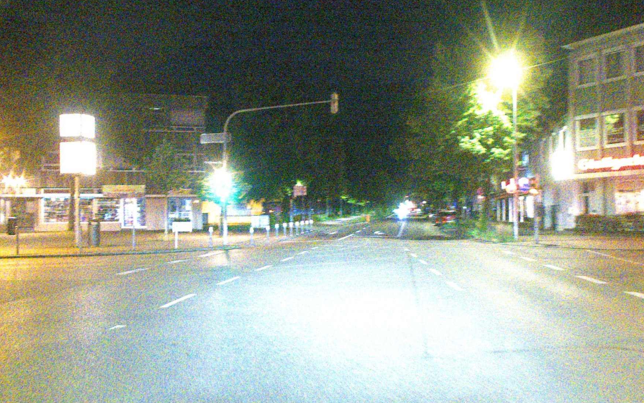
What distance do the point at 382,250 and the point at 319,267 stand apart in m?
7.85

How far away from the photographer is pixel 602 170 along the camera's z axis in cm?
3122

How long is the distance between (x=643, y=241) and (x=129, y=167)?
36.0 metres

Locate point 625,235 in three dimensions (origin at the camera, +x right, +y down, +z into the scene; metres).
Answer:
(15.50, 1.66, 29.93)

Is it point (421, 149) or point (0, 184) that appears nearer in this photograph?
point (421, 149)

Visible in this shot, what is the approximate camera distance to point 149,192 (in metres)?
47.5

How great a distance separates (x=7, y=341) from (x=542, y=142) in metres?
39.7

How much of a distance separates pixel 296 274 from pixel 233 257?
7.16 metres

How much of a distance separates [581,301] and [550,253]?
1206 centimetres

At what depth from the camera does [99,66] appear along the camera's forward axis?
38.2 metres

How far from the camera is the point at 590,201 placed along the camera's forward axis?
119 ft

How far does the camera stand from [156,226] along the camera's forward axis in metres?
47.6

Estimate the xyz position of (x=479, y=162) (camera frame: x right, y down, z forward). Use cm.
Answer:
(902, -213, 3387)

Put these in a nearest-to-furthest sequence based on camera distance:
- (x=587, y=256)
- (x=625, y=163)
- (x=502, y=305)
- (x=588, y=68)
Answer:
(x=502, y=305)
(x=587, y=256)
(x=625, y=163)
(x=588, y=68)

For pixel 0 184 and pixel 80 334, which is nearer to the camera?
pixel 80 334

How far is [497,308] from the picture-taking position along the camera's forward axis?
9687 millimetres

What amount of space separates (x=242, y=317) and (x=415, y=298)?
346cm

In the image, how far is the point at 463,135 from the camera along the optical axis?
104 feet

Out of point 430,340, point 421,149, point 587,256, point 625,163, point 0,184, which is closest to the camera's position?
point 430,340

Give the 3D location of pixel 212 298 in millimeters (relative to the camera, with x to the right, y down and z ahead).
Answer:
(-1916, 1620, 10492)

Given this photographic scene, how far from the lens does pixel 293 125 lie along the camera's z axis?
55214mm

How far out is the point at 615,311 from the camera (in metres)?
9.32

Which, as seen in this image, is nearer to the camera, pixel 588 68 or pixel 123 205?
pixel 588 68
